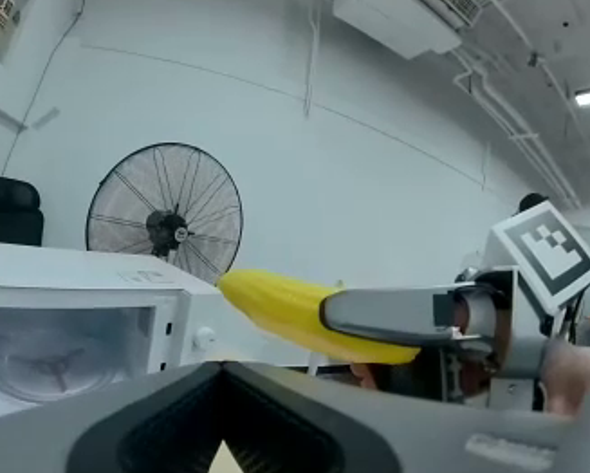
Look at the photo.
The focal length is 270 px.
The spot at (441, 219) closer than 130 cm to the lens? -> No
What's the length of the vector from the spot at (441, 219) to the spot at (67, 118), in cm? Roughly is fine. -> About 335 cm
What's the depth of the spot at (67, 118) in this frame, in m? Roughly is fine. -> About 1.19 m
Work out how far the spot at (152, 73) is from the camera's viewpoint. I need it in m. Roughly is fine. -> About 1.43 m
